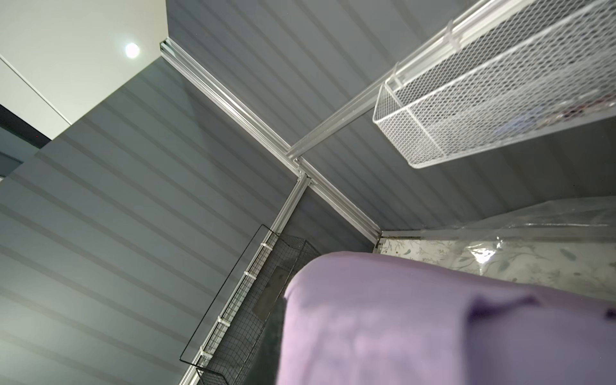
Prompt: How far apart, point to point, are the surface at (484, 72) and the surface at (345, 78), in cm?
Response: Around 26.8 cm.

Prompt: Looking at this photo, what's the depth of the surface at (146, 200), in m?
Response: Around 0.553 m.

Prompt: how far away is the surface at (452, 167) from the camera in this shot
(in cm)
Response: Around 48.6 cm.

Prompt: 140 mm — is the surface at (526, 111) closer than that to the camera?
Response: No.

